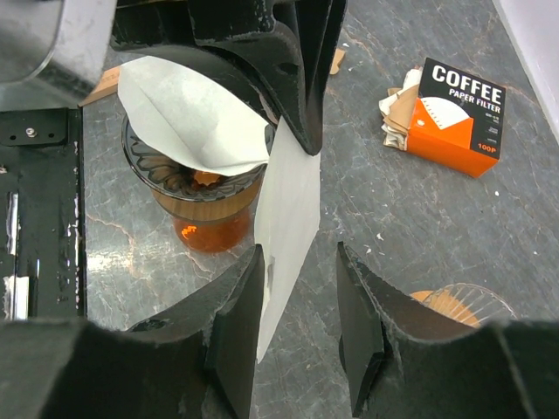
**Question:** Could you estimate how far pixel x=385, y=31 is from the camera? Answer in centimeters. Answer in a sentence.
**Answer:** In this image, the depth of pixel x=385, y=31 is roughly 61.4cm.

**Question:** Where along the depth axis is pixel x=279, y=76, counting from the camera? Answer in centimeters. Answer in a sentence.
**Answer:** Pixel x=279, y=76 sits 13.8cm from the camera.

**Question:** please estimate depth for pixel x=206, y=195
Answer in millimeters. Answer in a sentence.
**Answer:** The z-distance from the camera to pixel x=206, y=195 is 270mm.

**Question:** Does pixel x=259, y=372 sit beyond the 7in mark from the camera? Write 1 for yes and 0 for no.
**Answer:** 1

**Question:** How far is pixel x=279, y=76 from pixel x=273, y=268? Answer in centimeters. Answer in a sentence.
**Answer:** The estimated distance from pixel x=273, y=268 to pixel x=279, y=76 is 8.3cm.

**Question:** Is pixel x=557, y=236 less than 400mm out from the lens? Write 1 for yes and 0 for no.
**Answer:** 0

